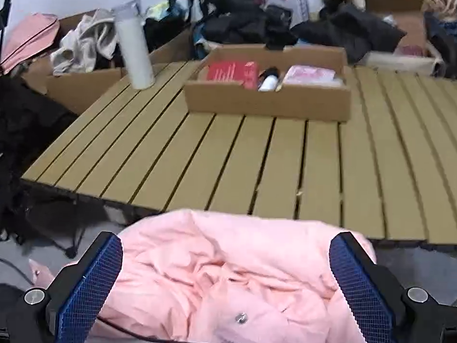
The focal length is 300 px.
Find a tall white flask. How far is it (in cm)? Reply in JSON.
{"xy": [130, 36], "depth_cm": 63.4}
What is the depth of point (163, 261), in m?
0.312
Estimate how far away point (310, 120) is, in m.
0.524
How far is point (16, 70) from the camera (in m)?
1.107
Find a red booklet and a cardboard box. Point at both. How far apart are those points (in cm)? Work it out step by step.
Red booklet: pixel (219, 71), depth ≈ 61.3 cm
Cardboard box: pixel (291, 102), depth ≈ 51.0 cm
Offset across the image ≈ 15.4 cm
Depth offset = 61.3 − 51.0 = 10.3 cm
Distance = √(offset across the image² + depth offset²) = √(15.4² + 10.3²) = 18.5 cm
